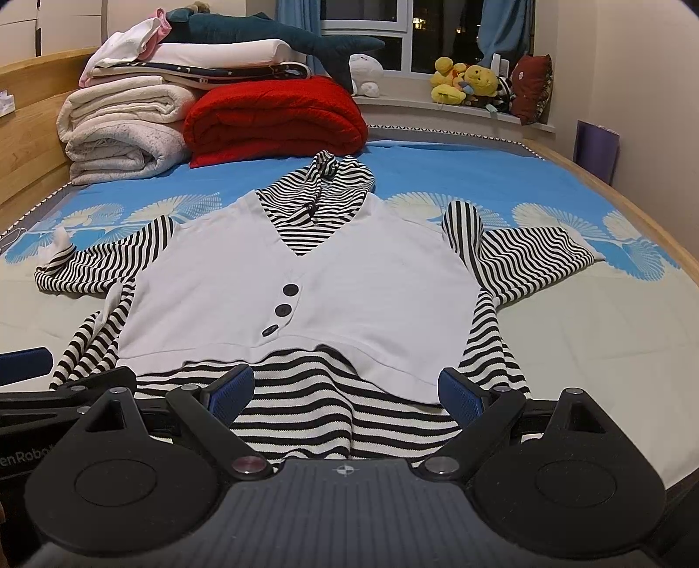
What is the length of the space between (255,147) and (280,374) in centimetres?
84.8

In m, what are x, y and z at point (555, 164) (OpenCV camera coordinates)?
(0.839, -0.523, 1.054)

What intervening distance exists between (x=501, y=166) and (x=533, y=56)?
38.13 inches

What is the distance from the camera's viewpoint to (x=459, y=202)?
1.706 feet

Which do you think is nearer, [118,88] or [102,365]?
[102,365]

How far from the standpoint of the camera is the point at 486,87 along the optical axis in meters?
1.243

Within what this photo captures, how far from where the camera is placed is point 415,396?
29.8 centimetres

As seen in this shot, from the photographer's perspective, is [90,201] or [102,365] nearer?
[102,365]

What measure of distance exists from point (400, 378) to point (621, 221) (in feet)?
2.821

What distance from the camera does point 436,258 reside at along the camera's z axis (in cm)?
49.2

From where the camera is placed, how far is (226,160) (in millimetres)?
937

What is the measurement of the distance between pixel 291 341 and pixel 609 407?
373 millimetres

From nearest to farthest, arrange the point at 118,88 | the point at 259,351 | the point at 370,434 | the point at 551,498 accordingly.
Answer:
the point at 551,498
the point at 370,434
the point at 259,351
the point at 118,88

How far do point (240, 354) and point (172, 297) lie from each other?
161mm

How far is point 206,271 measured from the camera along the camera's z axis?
1.514ft

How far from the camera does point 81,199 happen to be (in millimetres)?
800

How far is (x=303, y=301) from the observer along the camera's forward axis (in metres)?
0.410

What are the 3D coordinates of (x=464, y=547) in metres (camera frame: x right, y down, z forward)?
(0.017, 0.038, 0.036)

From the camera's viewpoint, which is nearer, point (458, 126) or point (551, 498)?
point (551, 498)

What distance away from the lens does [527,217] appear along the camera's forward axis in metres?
0.648

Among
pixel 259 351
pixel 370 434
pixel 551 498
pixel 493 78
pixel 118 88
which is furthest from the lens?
pixel 493 78

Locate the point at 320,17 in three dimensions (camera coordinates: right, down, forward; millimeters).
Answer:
(-191, -1893, 1637)

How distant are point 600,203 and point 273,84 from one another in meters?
1.076
